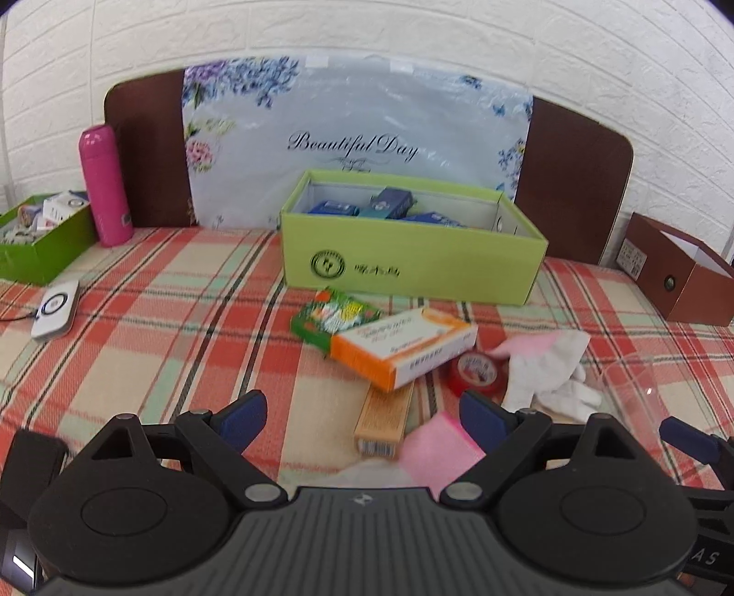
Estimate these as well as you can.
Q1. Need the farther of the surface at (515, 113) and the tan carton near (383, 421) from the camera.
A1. The surface at (515, 113)

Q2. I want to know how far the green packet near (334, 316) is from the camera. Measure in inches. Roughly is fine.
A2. About 12 in

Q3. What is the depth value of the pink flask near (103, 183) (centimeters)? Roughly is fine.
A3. About 37 cm

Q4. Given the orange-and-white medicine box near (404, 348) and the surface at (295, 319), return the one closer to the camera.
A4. The orange-and-white medicine box near (404, 348)

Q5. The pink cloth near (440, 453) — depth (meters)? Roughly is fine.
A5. About 0.22 m

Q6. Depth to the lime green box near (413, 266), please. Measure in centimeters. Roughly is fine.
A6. About 34 cm

